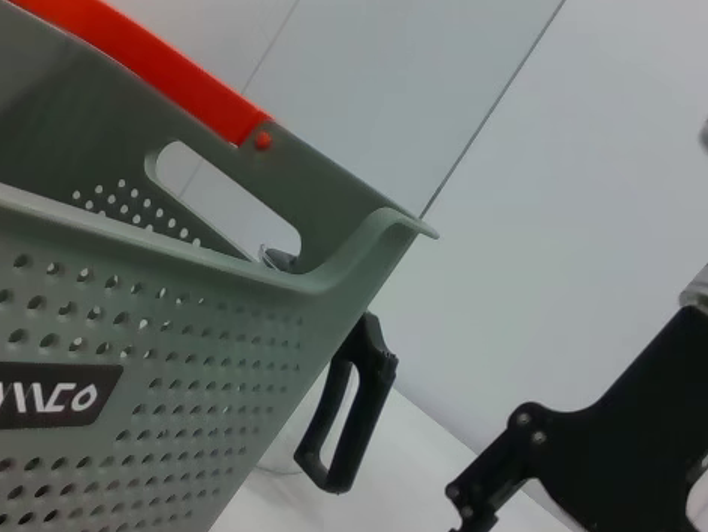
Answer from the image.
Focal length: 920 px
Question: Less than 60 centimeters from the camera: is that where the spot at (x=202, y=327) is?
Answer: yes

Question: In terms of distance to the camera, which is greater: the spot at (x=45, y=106) or the spot at (x=186, y=425)? Tell me briefly.
Answer: The spot at (x=45, y=106), it's more distant.

Question: The spot at (x=82, y=33) closer than the spot at (x=514, y=88)?
Answer: yes

Question: How far away does the spot at (x=133, y=249) sit from the point where this was shot? Roughly is fine. Tell me briefly.
Answer: Close to 24 centimeters.

Question: I need to know: is the spot at (x=631, y=495) over 78 centimeters from the camera?
Answer: no

Question: The spot at (x=82, y=33) is how far from the spot at (x=133, y=249)? Roughly is fine. Tell me briefly.
Answer: It comes to 28 centimeters.

Question: Estimate, in the real 3D scene, the distance from the spot at (x=202, y=327) to the spot at (x=45, y=106). Roughly is fine. Tell me briefly.
Answer: I'd say 25 centimeters.

